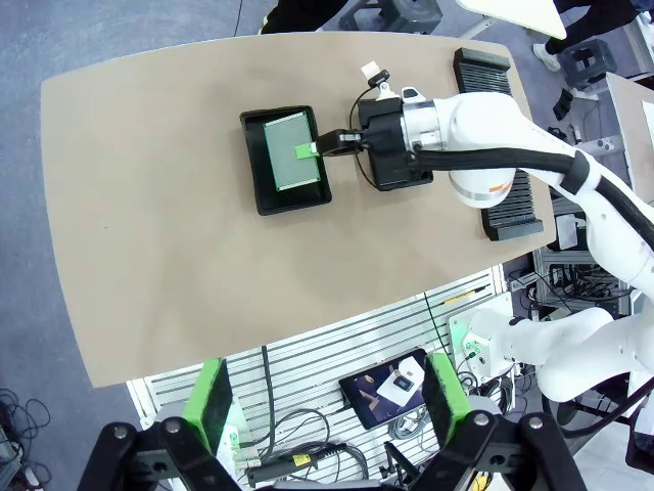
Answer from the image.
> Based on this photo, what's the distance between the board at (281, 153) and point (195, 337), in centimeters? Round it. Don't use digits.
Thirty-five centimetres
> What distance separates point (20, 312) from the camera, in centimeters? Round it. Don't use digits.
One hundred sixteen centimetres
> Taking depth into account, what's the distance between point (318, 107) and point (20, 312), in centimeters? Round it. Don't use digits.
One hundred forty-seven centimetres
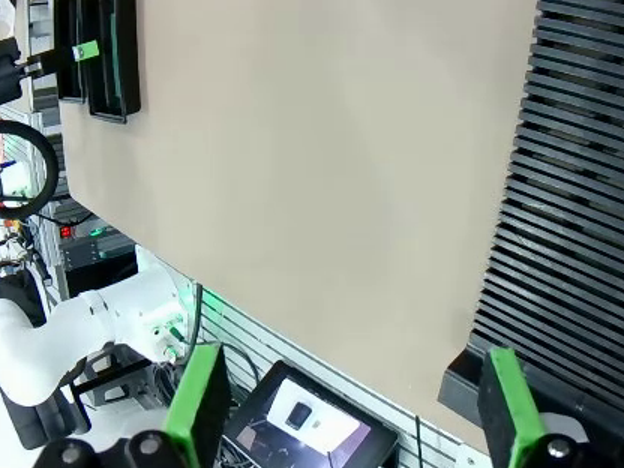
> Based on this photo, what's the distance between point (528, 44) and point (65, 213), in centimeters? Round it. Don't use digits.
Two hundred four centimetres
> What distance separates point (105, 246) from the camera, in centimeters? Round it. Don't use digits.
Two hundred fourteen centimetres
> Taking depth into account, what's the distance between point (500, 275) and point (105, 246), in centimeters? Round it. Don't use digits.
Two hundred six centimetres
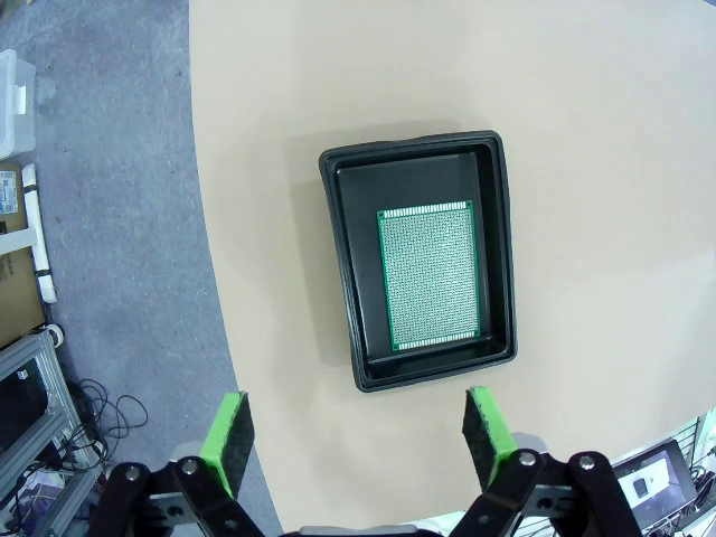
> Based on this photo, what's the distance between the shallow black plastic tray at (345, 281) and point (120, 142), in centimeters? Round it. Don't use digits.
One hundred thirteen centimetres
> What distance separates the shallow black plastic tray at (345, 281) from the camera, in centimeters? Round it. Don't use digits.
Twenty-nine centimetres
> Taking depth into account, what's the distance between point (408, 209) and point (157, 332), in centimeters? Round it. Don't use digits.
One hundred sixteen centimetres
